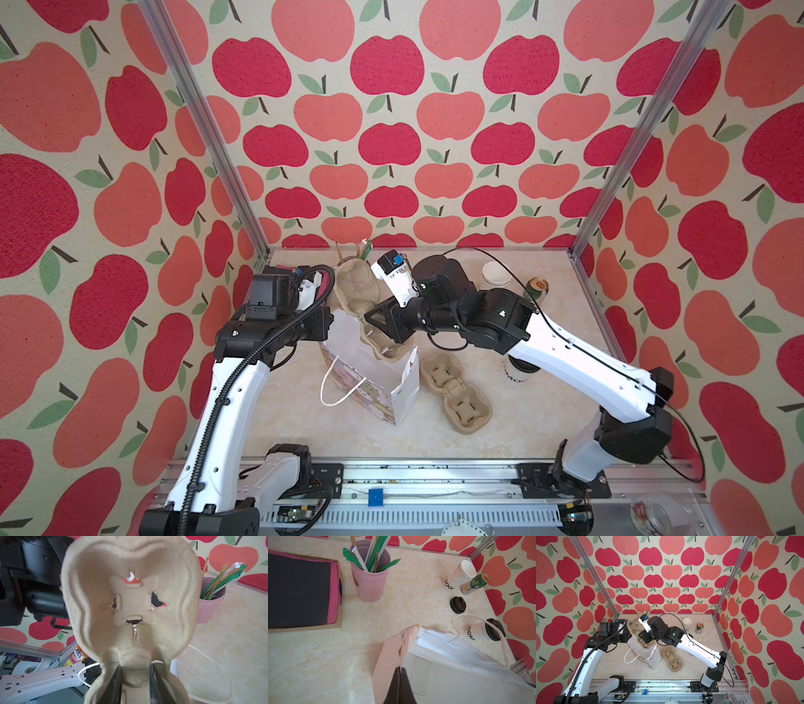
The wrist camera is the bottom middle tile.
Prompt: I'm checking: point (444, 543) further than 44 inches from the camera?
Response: No

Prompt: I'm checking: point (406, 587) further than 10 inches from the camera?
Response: Yes

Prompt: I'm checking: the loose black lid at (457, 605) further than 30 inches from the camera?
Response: No

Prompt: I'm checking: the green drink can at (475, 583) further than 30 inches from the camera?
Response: No

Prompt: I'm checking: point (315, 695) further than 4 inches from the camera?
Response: Yes

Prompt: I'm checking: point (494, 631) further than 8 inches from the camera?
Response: Yes

